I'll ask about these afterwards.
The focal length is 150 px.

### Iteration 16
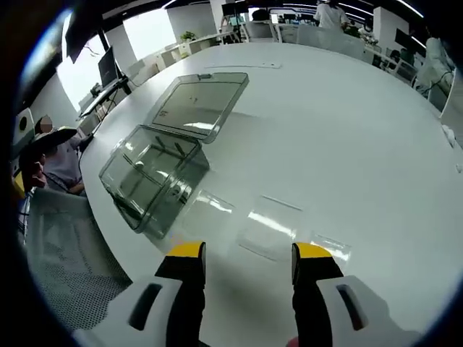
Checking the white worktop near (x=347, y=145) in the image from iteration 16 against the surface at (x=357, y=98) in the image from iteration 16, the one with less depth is the white worktop near (x=347, y=145) in the image from iteration 16.

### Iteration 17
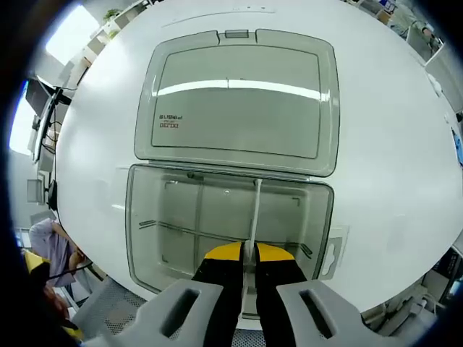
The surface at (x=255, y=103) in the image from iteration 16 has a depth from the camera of 0.265 m.
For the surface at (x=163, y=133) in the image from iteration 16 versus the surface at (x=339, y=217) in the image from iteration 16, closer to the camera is the surface at (x=339, y=217) in the image from iteration 16.

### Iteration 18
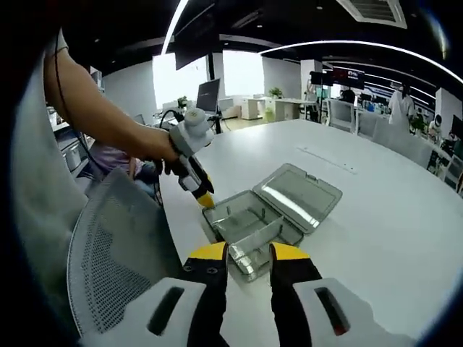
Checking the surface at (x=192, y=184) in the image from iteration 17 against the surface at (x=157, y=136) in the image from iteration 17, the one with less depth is the surface at (x=157, y=136) in the image from iteration 17.

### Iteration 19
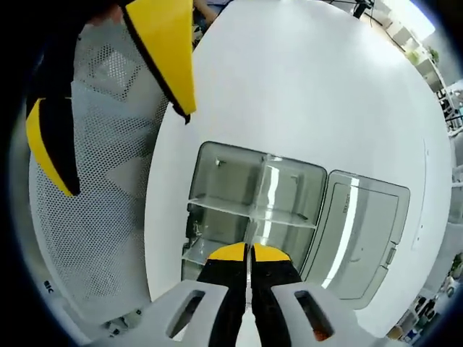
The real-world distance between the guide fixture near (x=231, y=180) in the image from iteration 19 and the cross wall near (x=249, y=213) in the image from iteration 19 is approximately 0.053 m.
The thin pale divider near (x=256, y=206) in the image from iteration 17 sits 0.139 m from the camera.
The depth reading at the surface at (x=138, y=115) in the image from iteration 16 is 0.350 m.
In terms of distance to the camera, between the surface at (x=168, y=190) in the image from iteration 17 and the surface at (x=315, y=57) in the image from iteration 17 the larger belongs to the surface at (x=168, y=190) in the image from iteration 17.
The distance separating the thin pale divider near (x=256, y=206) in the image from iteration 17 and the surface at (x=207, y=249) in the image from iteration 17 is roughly 0.066 m.
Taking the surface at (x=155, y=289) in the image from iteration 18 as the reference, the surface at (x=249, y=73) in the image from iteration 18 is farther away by 3.951 m.
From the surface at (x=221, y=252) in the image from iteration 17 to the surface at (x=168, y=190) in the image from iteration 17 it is 0.093 m.
